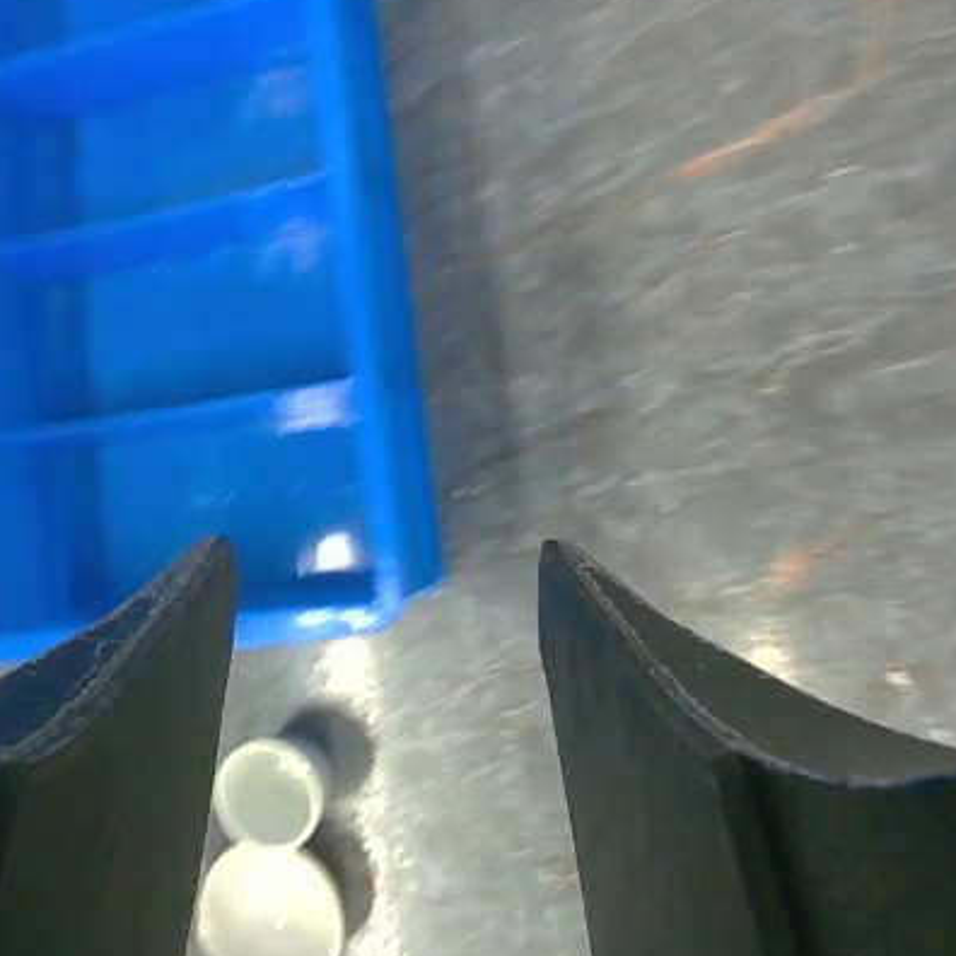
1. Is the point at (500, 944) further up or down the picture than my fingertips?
down
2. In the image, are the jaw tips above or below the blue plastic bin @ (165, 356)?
below
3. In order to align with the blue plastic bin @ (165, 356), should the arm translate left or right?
left
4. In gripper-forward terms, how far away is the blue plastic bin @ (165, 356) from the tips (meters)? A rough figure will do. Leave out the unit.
0.24
